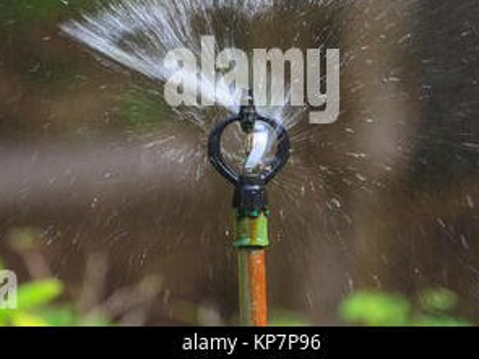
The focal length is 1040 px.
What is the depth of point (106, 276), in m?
0.872
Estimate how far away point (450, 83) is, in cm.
88.4
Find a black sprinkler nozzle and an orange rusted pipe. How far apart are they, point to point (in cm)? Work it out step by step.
Black sprinkler nozzle: at (249, 181), depth ~ 59.0 cm
Orange rusted pipe: at (252, 286), depth ~ 58.6 cm
Offset across the image ~ 5.9 cm
Depth offset = 59.0 - 58.6 = 0.4 cm
Distance = sqrt(offset across the image**2 + depth offset**2) = sqrt(5.9**2 + 0.4**2) = 5.9 cm
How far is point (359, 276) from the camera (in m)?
0.877
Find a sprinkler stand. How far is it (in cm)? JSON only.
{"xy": [250, 211], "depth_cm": 58.2}
